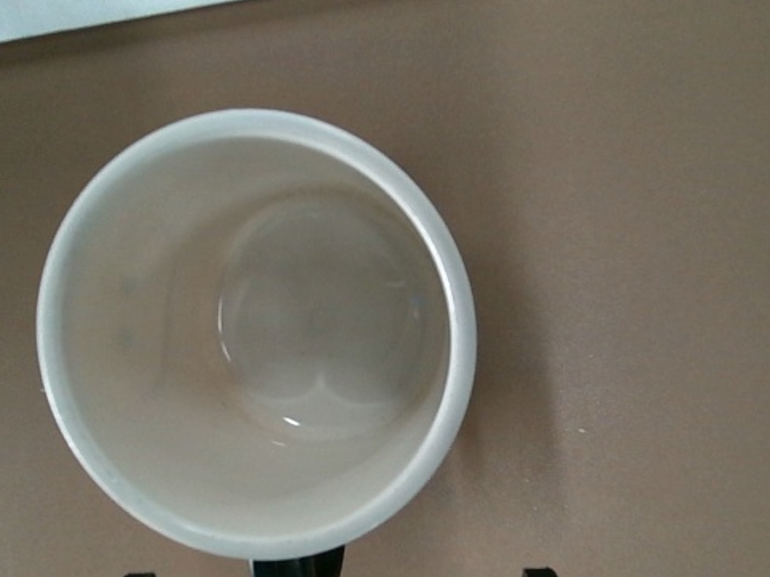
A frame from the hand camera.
Before I pick it up, is the cup wider than 6 cm? Return a boolean.
Answer:
True
Camera distance of the cup? I need it in cm.
Answer:
The cup is at a depth of 21.6 cm.
